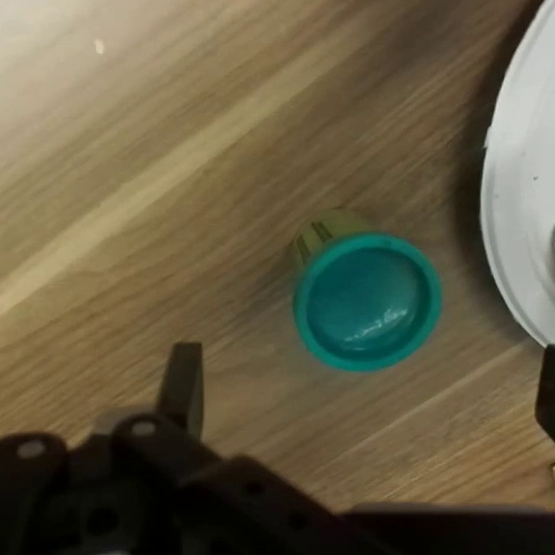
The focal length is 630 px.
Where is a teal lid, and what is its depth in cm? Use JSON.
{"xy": [368, 295], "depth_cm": 21.9}
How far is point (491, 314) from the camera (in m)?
0.285
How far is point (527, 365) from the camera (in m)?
0.298
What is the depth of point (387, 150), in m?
0.251
